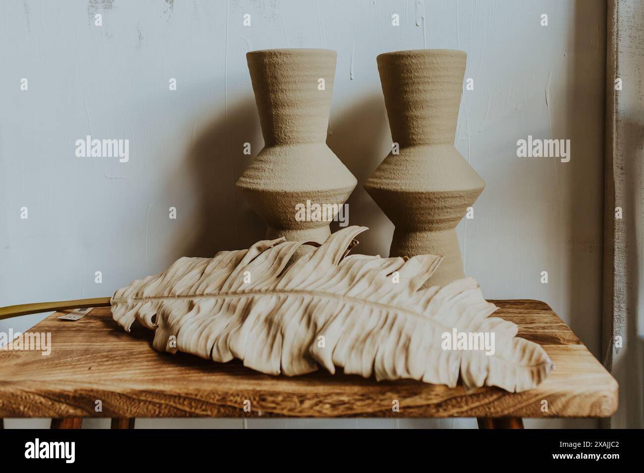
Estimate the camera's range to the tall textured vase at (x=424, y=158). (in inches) It's roughly 40.0 inches from the lens.
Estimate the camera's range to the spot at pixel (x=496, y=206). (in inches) It's roughly 46.1 inches from the lens.
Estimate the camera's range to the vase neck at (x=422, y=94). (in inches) It's roughly 39.5 inches from the lens.
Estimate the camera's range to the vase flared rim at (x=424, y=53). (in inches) It's roughly 38.9 inches from the lens.
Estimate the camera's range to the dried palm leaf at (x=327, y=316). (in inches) It's roughly 34.5 inches from the lens.
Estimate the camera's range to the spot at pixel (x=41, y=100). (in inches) It's roughly 46.6 inches from the lens.
